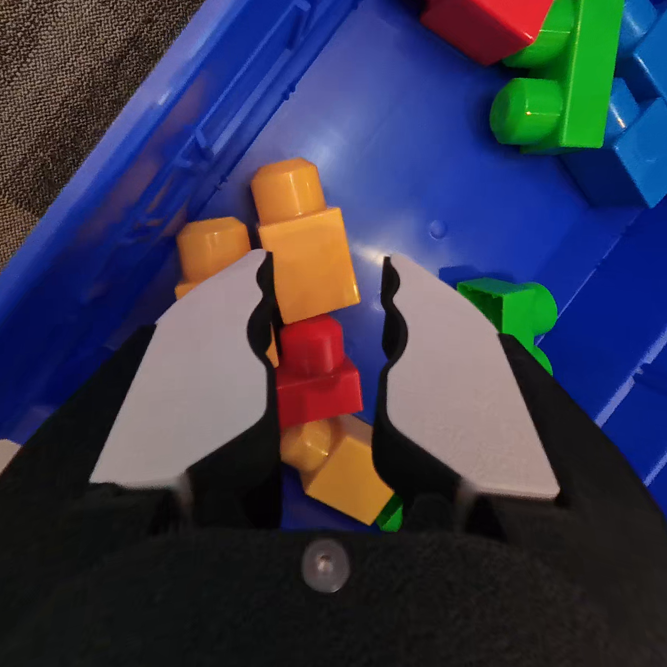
(1) Say the depth of pixel <432, 612>. Measure in centimeters. Answer in JSON.
Solution: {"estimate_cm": 5.0}
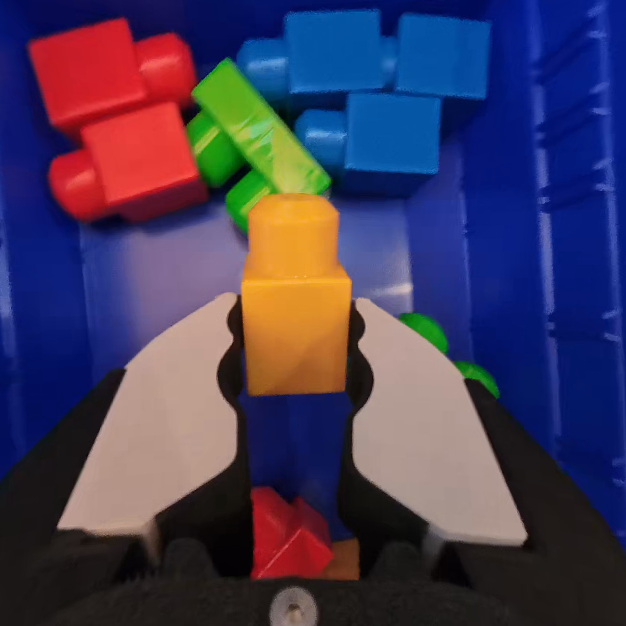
(2) Say the depth of pixel <434, 30>. Measure in centimeters. Answer in JSON.
Solution: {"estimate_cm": 17.3}
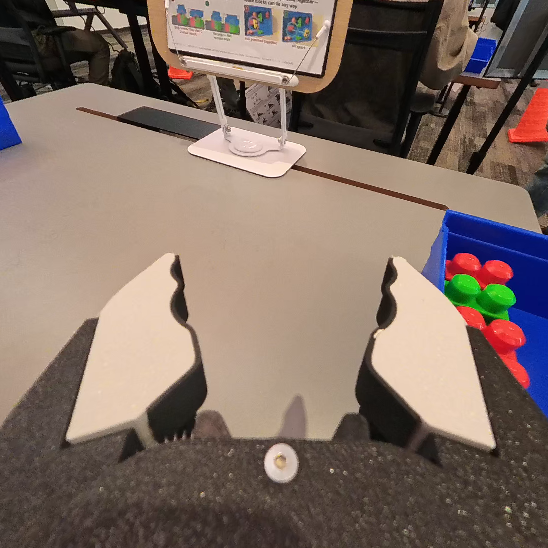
(3) Say the depth of pixel <350, 136>. Measure in centimeters. Answer in JSON.
Solution: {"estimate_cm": 113.0}
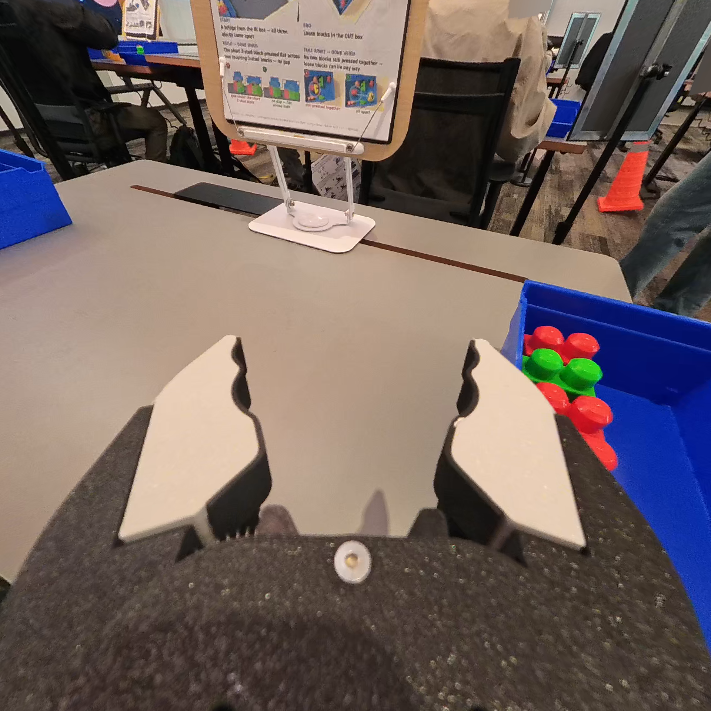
(4) Say the depth of pixel <181, 338>. Measure in centimeters. Answer in JSON.
Solution: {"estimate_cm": 38.3}
